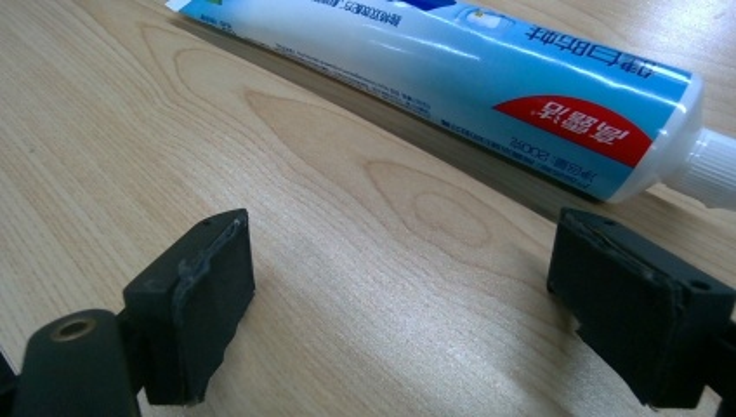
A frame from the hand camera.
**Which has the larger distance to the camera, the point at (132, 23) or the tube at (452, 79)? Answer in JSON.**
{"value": "point at (132, 23)"}

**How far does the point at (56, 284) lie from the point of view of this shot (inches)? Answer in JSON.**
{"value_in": 4.1}

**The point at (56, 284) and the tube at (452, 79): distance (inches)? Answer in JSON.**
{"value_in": 5.0}

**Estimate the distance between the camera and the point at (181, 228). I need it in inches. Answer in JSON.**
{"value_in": 4.5}

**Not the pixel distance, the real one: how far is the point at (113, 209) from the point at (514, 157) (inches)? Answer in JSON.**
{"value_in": 4.9}

